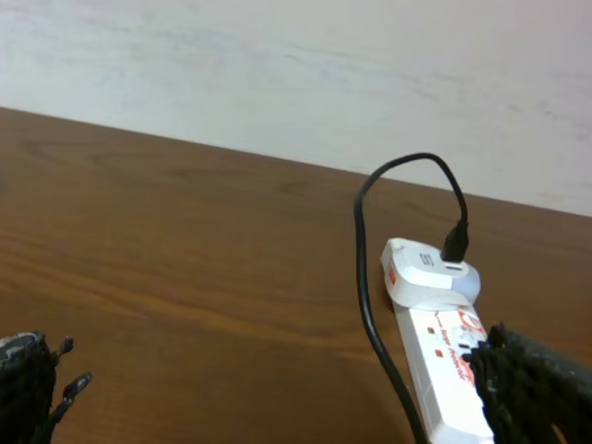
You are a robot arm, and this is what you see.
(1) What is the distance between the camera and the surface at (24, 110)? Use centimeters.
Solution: 59.1 cm
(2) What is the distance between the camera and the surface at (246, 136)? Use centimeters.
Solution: 61.1 cm
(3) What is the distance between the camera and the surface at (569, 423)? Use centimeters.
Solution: 7.0 cm
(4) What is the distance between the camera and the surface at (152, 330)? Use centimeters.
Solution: 30.3 cm
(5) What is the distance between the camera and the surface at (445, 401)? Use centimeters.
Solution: 28.3 cm
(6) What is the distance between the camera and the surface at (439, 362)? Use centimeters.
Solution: 30.8 cm
